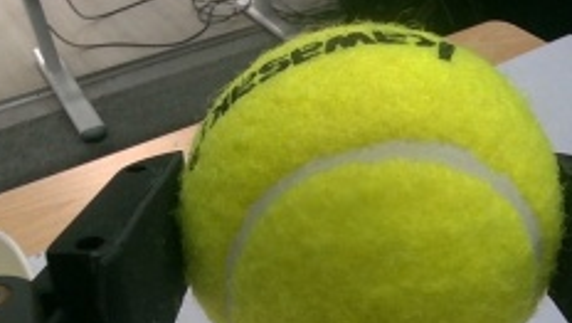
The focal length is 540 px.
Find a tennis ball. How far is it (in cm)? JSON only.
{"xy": [371, 210], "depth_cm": 6.2}
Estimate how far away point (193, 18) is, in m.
2.077
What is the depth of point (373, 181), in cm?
6.2
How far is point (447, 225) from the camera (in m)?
0.064
